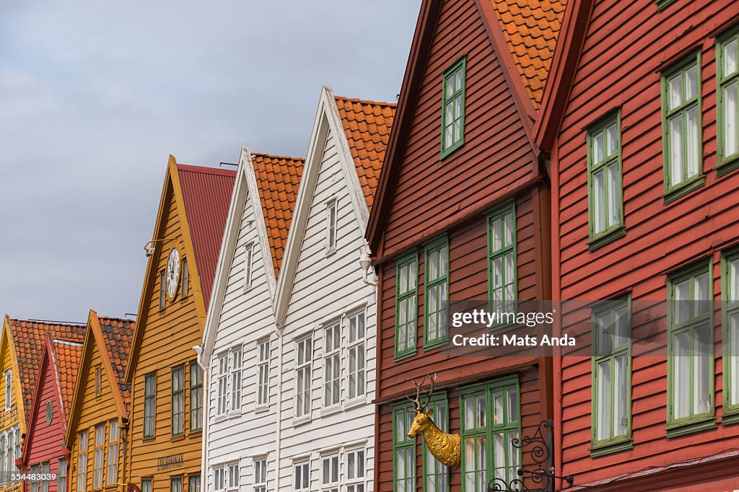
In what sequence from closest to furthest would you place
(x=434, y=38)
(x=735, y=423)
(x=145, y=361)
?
(x=735, y=423), (x=434, y=38), (x=145, y=361)

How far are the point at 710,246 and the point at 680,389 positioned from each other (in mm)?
1604

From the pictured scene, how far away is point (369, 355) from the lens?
2288cm

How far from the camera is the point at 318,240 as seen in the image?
25797 mm

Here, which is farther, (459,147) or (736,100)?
(459,147)

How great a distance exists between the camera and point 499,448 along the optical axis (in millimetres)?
17906

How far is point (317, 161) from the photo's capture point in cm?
2631

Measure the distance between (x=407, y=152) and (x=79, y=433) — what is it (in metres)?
21.8

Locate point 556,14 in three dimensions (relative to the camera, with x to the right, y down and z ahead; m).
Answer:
(3.15, -3.91, 20.81)

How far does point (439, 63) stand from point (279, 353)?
8383 mm

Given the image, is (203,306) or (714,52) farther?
(203,306)

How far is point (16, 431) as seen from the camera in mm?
46812

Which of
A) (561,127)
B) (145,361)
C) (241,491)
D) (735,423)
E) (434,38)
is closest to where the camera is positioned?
(735,423)

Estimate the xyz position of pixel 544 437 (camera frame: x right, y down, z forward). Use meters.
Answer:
(2.35, 2.57, 16.59)

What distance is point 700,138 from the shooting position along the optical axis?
13703 mm

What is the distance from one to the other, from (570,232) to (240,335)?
14.1 meters

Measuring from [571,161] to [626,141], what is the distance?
57.7 inches

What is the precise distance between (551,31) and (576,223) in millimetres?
4817

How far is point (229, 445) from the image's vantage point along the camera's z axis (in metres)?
29.1

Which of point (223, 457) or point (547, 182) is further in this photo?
point (223, 457)

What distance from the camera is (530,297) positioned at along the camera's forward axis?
1755 centimetres

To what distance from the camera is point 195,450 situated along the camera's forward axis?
31047 millimetres

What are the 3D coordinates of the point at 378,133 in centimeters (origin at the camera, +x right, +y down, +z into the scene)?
(19, -233, 2570)
